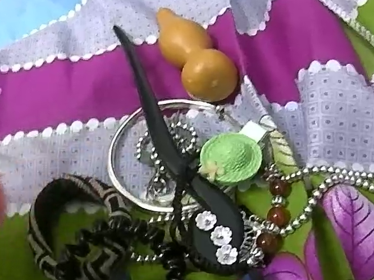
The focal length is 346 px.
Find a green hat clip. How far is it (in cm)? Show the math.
Pixel: (230, 156)
Opposite edges: (199, 170), (260, 146)
Size in pixels = sqrt((260 - 199)^2 + (170 - 146)^2) = 66 px
True size ≈ 2.7 cm
Distance = focal length * true size / size in pixels = 346 * 2.7 / 66 = 14.2 cm
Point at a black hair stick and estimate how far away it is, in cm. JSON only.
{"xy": [162, 137], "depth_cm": 15.0}
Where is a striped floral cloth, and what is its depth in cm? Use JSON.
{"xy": [297, 80], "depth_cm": 14.9}
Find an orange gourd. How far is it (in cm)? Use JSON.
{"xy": [199, 60], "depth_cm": 16.0}
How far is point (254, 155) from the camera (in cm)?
13.8
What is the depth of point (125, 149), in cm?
16.7
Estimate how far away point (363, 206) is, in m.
0.11
